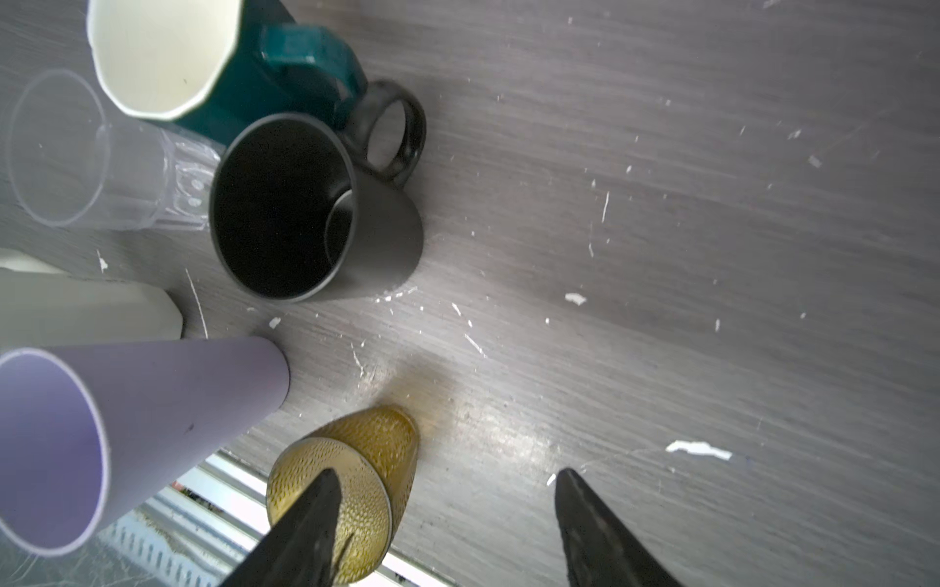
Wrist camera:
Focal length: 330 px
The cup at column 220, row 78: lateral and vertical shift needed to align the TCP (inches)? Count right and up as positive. -3.9, +4.0
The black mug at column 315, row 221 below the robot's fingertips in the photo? No
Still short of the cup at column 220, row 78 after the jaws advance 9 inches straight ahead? No
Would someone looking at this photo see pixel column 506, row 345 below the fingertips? No
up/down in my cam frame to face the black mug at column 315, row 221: up
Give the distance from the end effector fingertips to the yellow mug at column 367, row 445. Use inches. 3.8
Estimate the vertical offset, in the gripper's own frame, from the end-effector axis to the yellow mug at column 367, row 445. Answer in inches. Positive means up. -2.2
